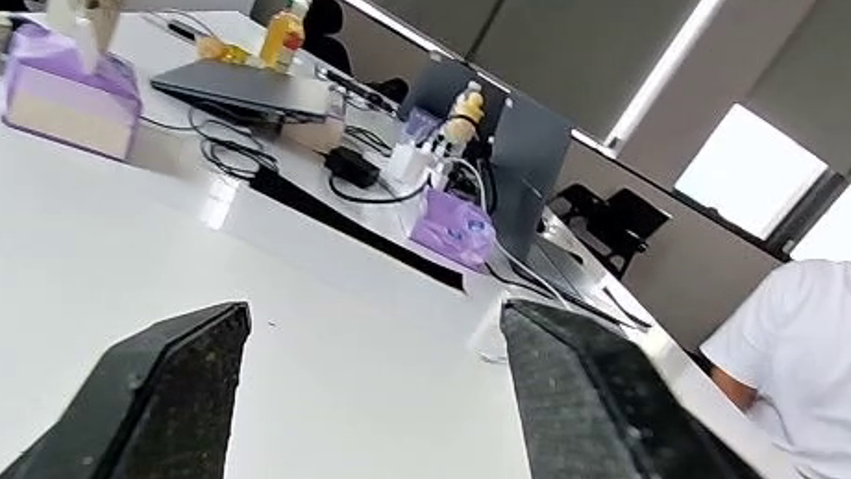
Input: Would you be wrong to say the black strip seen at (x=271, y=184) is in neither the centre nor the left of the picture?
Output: Yes
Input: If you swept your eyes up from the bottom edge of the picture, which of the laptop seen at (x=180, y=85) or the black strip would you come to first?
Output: The black strip
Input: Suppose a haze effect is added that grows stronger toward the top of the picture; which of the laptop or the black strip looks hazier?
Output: The laptop
